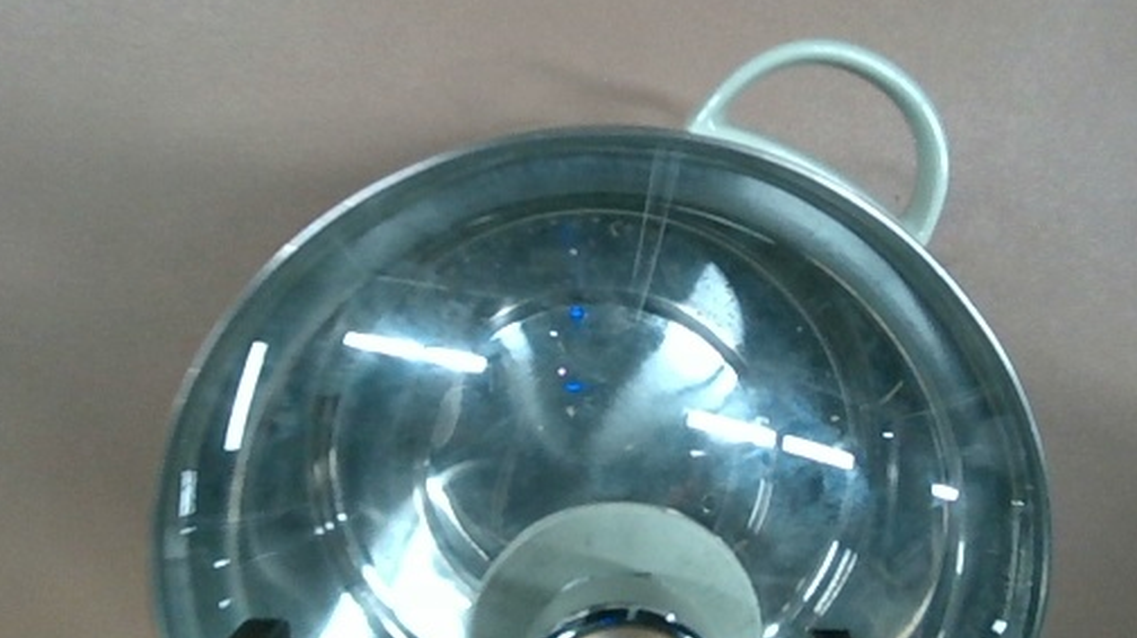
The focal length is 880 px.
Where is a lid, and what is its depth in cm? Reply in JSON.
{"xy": [549, 323], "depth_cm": 32.6}
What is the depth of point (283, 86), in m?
0.337
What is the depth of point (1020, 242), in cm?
36.1
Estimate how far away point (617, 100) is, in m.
0.344
